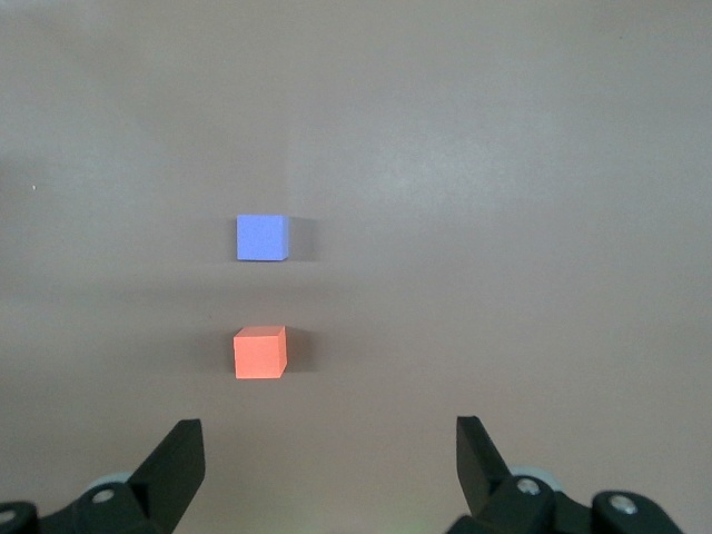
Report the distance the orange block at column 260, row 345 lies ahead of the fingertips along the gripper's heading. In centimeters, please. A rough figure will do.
The orange block at column 260, row 345: 42 cm.
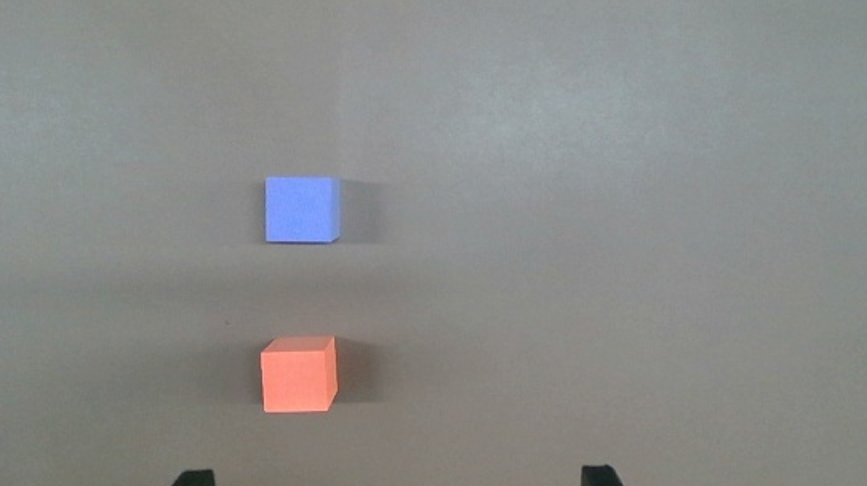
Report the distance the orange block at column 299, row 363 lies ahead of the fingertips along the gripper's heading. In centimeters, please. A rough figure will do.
The orange block at column 299, row 363: 42 cm.
